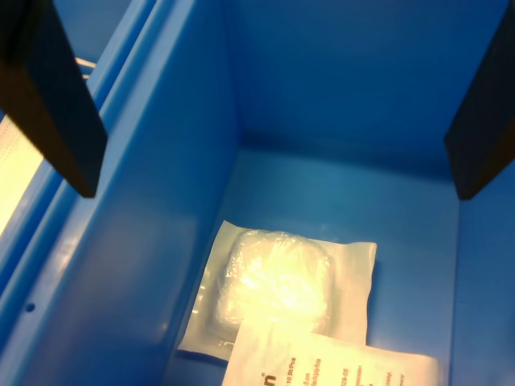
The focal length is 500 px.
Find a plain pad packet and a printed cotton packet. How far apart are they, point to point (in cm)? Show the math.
Plain pad packet: pixel (278, 285), depth ≈ 24.2 cm
Printed cotton packet: pixel (331, 366), depth ≈ 22.7 cm
Offset across the image ≈ 4.1 cm
Depth offset = 24.2 - 22.7 = 1.5 cm
Straight-line distance = sqrt(offset across the image^2 + depth offset^2) = sqrt(4.1^2 + 1.5^2) = 4.4 cm
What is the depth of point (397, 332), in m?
0.247
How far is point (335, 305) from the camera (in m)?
0.242
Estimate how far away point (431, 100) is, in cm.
25.8
